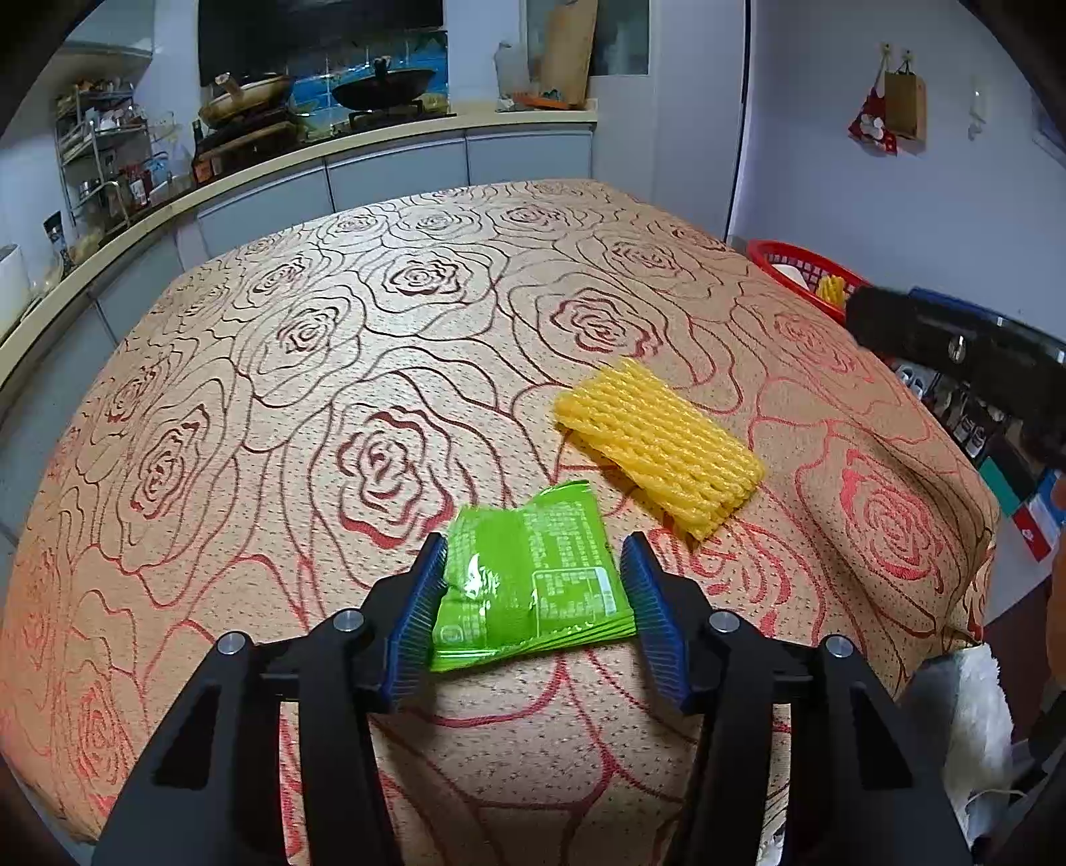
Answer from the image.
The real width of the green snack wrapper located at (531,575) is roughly 4.6 cm.
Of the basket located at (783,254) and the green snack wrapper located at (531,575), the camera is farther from the basket.
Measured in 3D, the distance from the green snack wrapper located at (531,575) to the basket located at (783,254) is 47.5 cm.
